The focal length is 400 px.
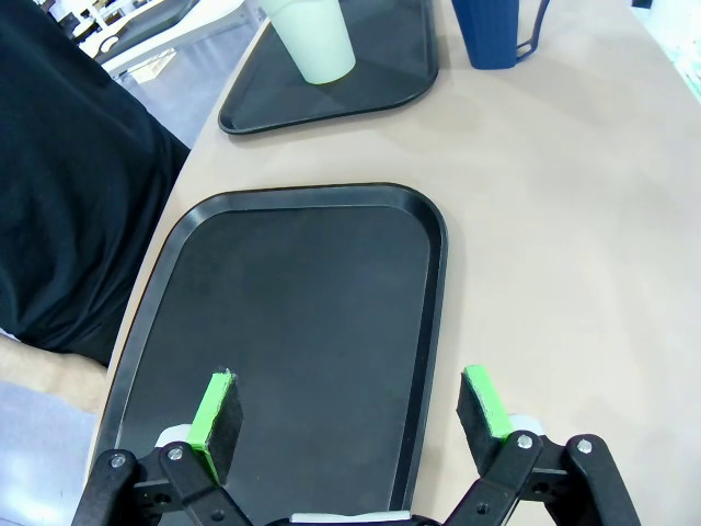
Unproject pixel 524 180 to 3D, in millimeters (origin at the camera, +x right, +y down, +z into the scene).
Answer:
(142, -73, 294)

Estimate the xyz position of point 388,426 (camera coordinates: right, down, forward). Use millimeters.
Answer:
(25, 98, 235)

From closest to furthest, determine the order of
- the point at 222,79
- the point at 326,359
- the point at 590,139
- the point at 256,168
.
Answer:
the point at 326,359
the point at 590,139
the point at 256,168
the point at 222,79

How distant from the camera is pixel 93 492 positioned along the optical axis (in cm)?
7.5

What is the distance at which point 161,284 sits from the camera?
353mm

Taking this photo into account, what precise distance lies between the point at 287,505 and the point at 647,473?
232 millimetres

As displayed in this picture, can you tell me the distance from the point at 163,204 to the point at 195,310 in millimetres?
194

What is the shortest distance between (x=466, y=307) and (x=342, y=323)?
0.087 m

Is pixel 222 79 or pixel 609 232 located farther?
pixel 222 79

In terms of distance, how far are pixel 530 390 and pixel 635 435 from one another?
7.9cm

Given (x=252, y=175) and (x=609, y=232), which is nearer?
(x=609, y=232)

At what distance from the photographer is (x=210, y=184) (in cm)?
40.7

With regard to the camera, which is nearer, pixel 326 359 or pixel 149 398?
pixel 326 359

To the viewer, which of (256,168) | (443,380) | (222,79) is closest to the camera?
(443,380)

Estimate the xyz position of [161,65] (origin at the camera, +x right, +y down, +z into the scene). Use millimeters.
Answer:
(-1664, -1824, 2916)

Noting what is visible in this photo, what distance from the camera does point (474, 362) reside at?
9.53 inches

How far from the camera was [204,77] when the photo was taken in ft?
8.217

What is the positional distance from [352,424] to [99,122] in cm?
41.2

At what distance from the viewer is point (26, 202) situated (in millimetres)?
305

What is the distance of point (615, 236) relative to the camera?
0.248 m

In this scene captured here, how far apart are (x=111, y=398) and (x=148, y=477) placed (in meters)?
0.271

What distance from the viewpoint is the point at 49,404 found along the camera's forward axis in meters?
1.469

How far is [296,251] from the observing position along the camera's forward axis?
32.3cm
